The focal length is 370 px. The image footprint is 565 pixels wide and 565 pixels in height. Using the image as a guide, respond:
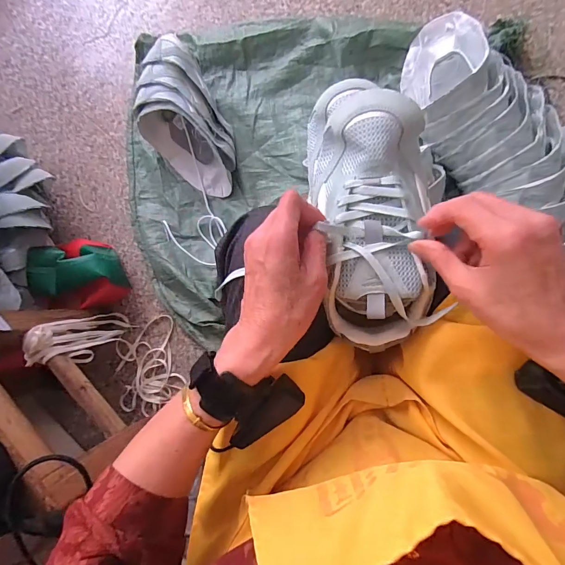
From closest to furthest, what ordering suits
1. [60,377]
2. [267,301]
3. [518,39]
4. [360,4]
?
[267,301], [60,377], [518,39], [360,4]

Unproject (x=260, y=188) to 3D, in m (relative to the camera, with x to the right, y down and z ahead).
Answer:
(-0.050, -0.210, 0.818)

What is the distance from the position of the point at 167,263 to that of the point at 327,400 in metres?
0.589

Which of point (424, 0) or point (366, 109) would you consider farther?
point (424, 0)

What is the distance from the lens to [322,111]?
403 millimetres

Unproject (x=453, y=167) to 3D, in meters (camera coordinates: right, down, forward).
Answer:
(0.319, -0.215, 0.684)

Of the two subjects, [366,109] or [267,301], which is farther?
[366,109]

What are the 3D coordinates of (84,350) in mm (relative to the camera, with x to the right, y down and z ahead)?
(-371, 127, 688)

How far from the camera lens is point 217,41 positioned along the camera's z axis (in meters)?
0.802

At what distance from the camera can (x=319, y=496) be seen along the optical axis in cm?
27.1

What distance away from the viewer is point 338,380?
36.9cm

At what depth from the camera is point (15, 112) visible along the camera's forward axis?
0.937 metres

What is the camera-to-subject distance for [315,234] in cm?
32.0

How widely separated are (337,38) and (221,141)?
0.309 meters

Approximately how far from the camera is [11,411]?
470mm

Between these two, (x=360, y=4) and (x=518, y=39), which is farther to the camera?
(x=360, y=4)

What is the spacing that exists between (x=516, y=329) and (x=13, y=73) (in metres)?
1.202

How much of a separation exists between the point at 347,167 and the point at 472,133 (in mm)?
397

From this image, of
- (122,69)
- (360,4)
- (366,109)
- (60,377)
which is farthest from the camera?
(122,69)

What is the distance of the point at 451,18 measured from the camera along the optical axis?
69.1 centimetres

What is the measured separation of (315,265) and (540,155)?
0.542 meters

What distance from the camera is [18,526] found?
14.80 inches

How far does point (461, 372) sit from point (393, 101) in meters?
0.257
